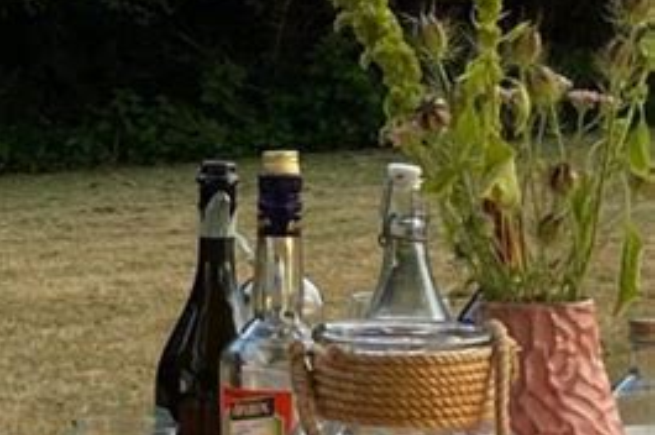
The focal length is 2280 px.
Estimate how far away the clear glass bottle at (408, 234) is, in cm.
176.7
